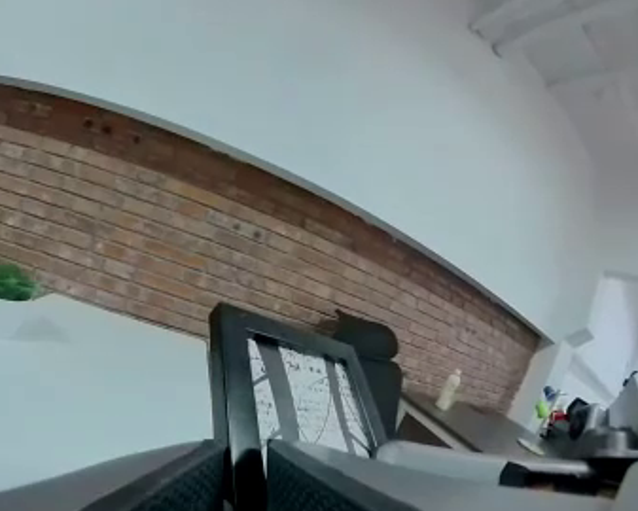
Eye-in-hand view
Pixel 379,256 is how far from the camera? Depth: 1.32 metres.
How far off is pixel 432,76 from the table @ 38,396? approx 1.76 metres
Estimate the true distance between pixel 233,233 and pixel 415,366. Estimated: 1.17 metres.
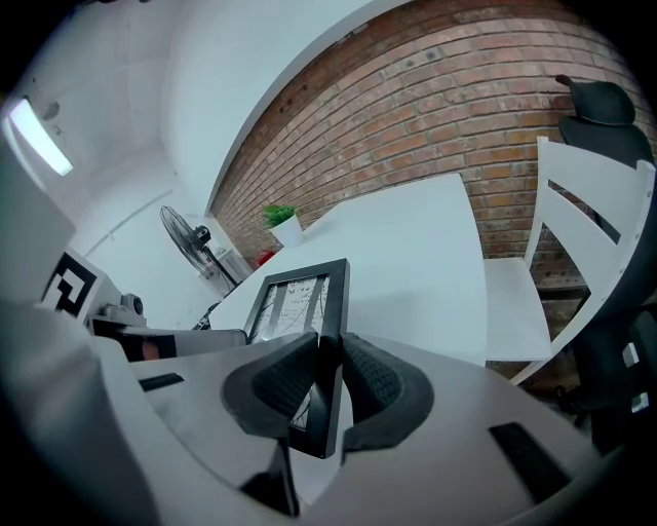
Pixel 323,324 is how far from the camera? Depth: 0.12 metres.
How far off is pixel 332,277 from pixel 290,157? approx 0.97 metres
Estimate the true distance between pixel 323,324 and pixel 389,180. Estimated: 0.71 metres.
